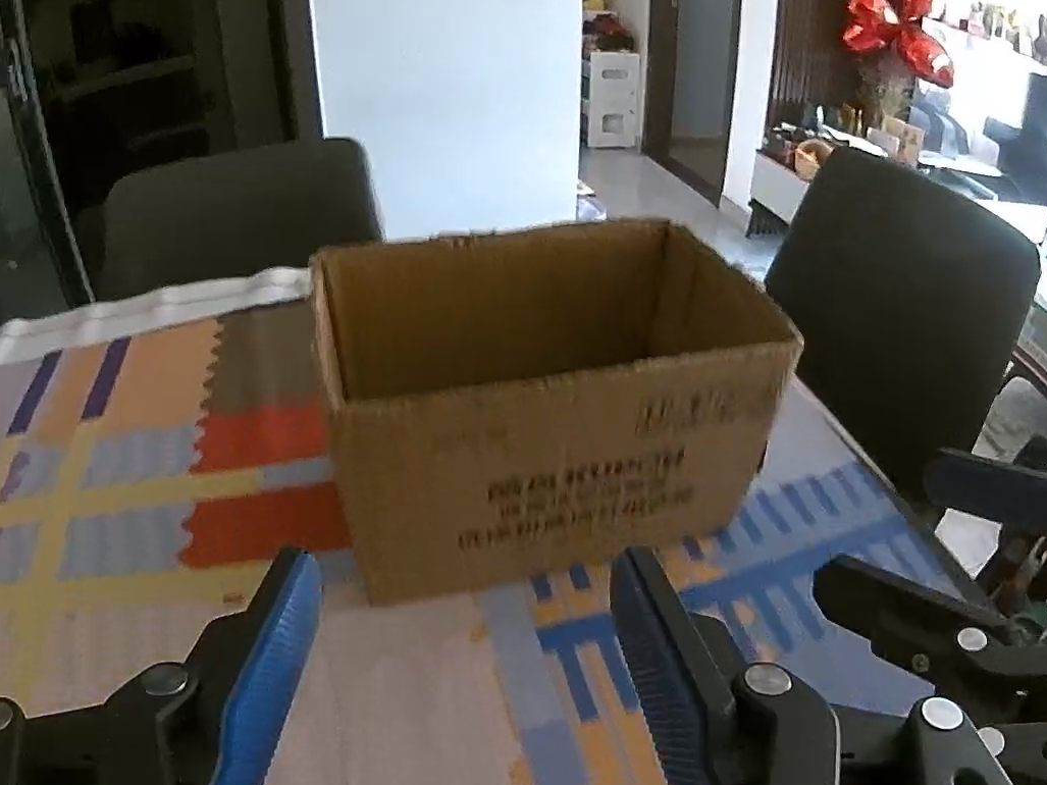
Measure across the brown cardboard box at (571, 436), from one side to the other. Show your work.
Real size ≈ 19.7 cm
Edges: (539, 230), (591, 559)
Size in the image = √((591 - 539)² + (559 - 230)²) = 333 px
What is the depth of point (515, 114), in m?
1.336
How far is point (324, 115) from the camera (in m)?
1.254
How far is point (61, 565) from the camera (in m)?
0.356
